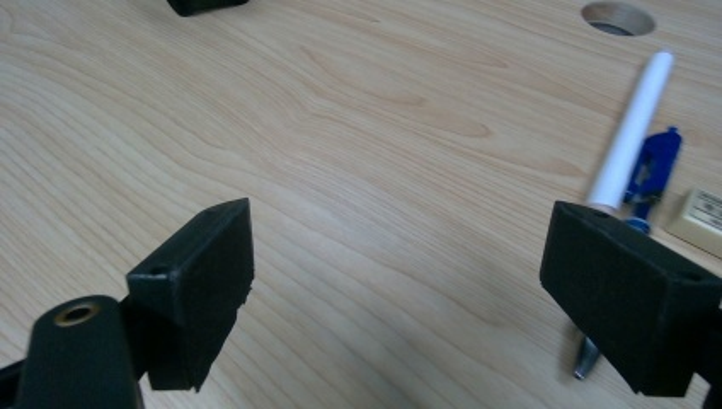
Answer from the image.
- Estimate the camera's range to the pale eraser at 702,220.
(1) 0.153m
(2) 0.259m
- 1
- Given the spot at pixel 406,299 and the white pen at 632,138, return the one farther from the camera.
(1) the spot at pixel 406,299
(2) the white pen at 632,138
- 2
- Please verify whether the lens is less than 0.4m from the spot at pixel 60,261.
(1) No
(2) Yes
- 2
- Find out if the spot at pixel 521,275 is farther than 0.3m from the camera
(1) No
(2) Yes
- 1
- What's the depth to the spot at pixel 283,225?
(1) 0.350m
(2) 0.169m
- 2
